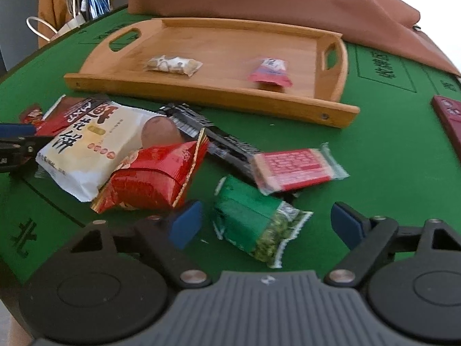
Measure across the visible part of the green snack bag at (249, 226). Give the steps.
Real size ≈ 3.8 cm
Edges: (237, 248), (267, 195)
Size in the image = √((267 - 237)² + (248 - 195)²) = 61 px
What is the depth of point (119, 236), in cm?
7.6
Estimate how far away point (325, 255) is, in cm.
15.4
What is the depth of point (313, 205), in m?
0.184
